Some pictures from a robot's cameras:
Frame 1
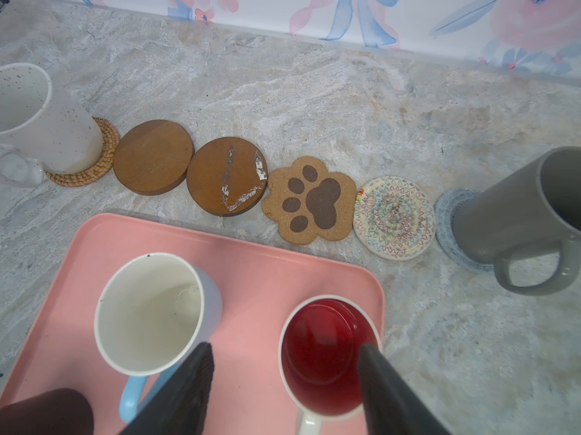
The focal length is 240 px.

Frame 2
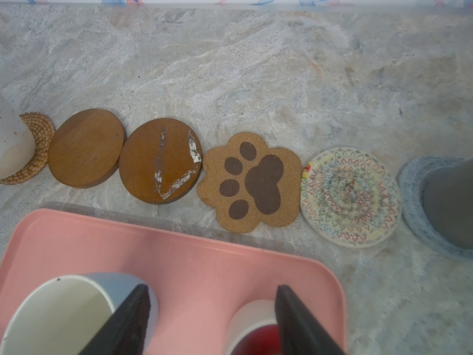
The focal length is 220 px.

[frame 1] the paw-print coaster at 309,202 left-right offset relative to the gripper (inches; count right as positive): 1.1
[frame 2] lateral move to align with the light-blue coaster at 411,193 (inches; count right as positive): 8.5
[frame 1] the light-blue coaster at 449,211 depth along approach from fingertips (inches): 9.2
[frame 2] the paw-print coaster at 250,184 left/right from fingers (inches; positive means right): 1.6
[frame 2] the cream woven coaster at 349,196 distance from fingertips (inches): 8.5
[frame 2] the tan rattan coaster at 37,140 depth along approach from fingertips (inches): 9.5
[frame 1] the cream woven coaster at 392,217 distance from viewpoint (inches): 12.7
